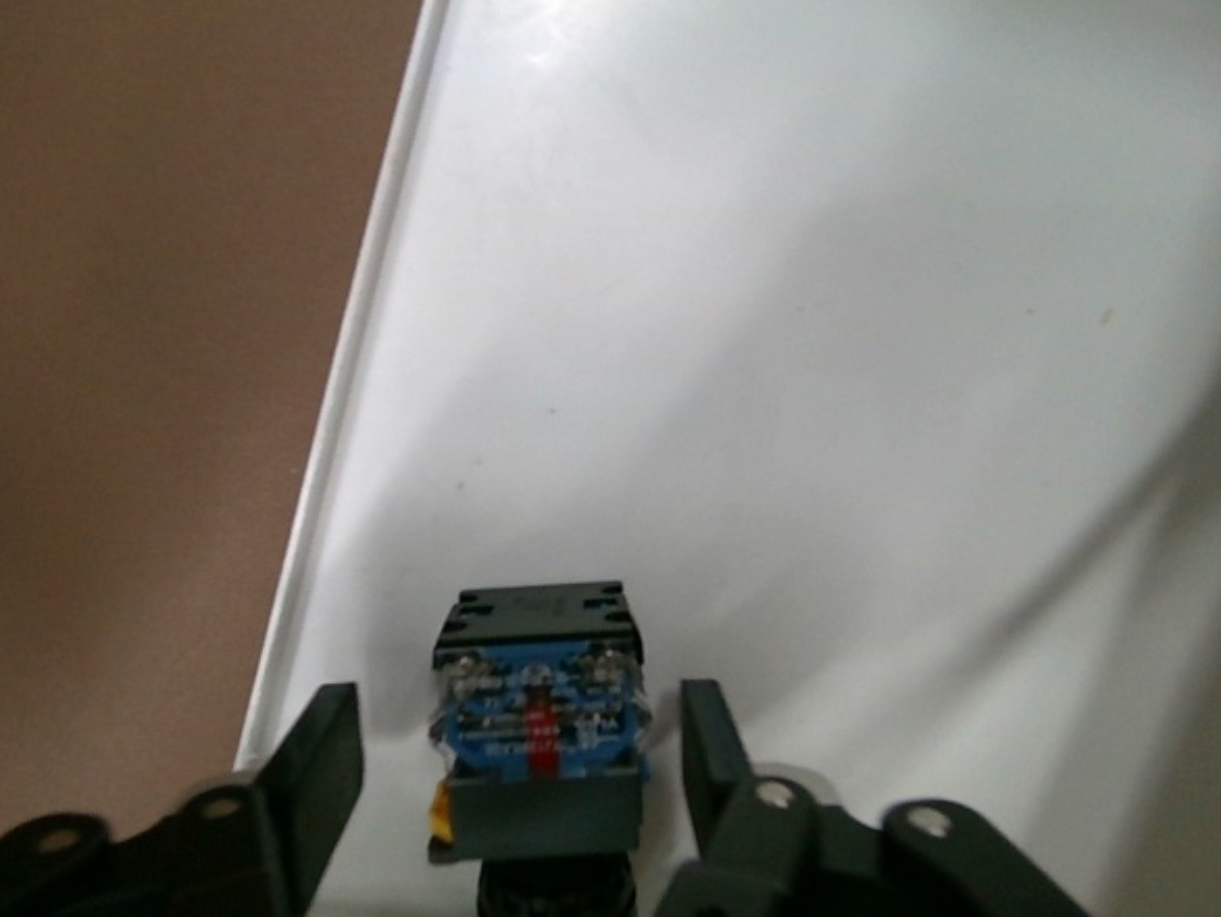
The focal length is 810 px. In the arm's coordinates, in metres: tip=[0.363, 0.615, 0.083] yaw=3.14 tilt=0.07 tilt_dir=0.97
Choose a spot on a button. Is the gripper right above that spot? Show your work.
Button: pixel (536, 717)
Spot straight below the gripper: (518, 713)
Error right in the picture ≈ 0.006 m
Error up in the picture ≈ 0.014 m
Picture right, in the arm's axes = (cos(yaw), sin(yaw)) = (cos(3.14), sin(3.14)) = (-1.000, 0.002)
Picture up, in the arm's axes = (-sin(yaw), cos(yaw)) = (-0.002, -1.000)
Move = error right × picture right + error up × picture up = 0.006 × (-1.000, 0.002) + 0.014 × (-0.002, -1.000) = (-0.006, -0.014) m
New position = tip + move = (0.363, 0.615) + (-0.006, -0.014) = (0.357, 0.601) m
Distance to move = √((-0.006)² + (-0.014)²) = 0.015 m
Lined up (within 0.02 m)? 0.015 < 0.02, so yes
